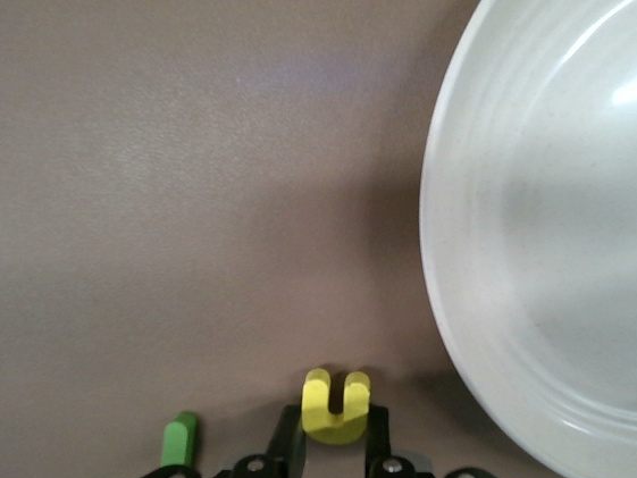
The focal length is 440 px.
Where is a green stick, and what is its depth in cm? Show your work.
Location: (181, 437)
Edges: (164, 437), (199, 441)
Apparent size = sqrt((199 - 164)**2 + (441 - 437)**2) = 35 px
True size ~ 1.3 cm
Distance from the camera = focal length * true size / apparent size = 440 * 1.3 / 35 = 16.3 cm
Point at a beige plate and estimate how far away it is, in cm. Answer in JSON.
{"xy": [591, 262], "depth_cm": 14.5}
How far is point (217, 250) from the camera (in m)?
0.151
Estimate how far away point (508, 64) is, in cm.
12.6
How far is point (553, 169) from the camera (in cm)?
13.9
